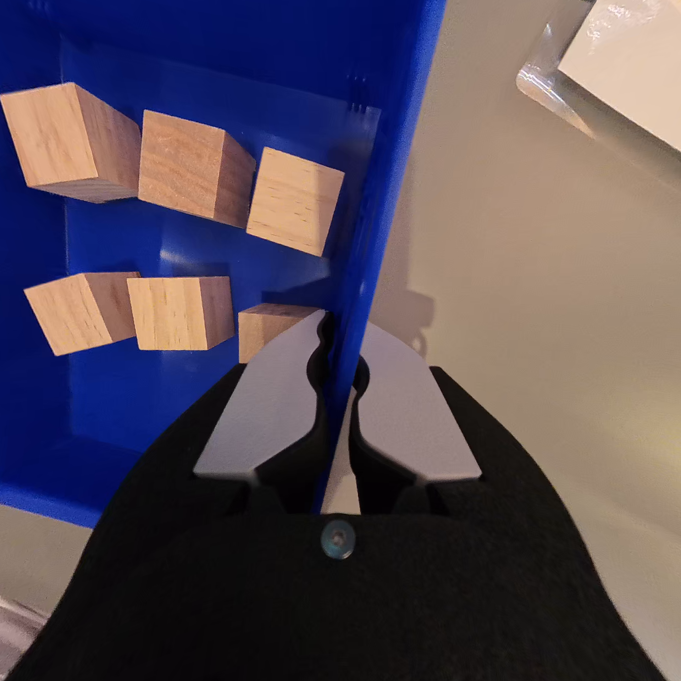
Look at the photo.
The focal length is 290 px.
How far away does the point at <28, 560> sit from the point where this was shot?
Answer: Around 10.6 inches.
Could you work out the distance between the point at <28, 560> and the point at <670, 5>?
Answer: Just about 23.3 inches.
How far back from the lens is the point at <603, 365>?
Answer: I'd say 7.0 inches.
